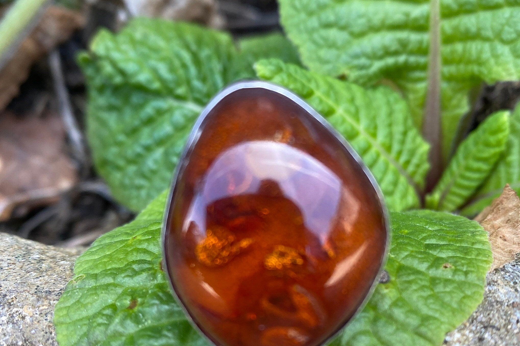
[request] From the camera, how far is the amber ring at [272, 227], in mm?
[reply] 90 millimetres.
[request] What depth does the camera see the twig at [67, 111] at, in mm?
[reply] 179 millimetres.
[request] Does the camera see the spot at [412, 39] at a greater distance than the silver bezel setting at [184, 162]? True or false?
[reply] True.
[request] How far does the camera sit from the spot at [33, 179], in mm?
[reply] 169 millimetres.
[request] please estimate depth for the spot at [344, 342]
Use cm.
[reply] 9.9 centimetres.
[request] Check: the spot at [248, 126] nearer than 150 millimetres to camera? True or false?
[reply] True.
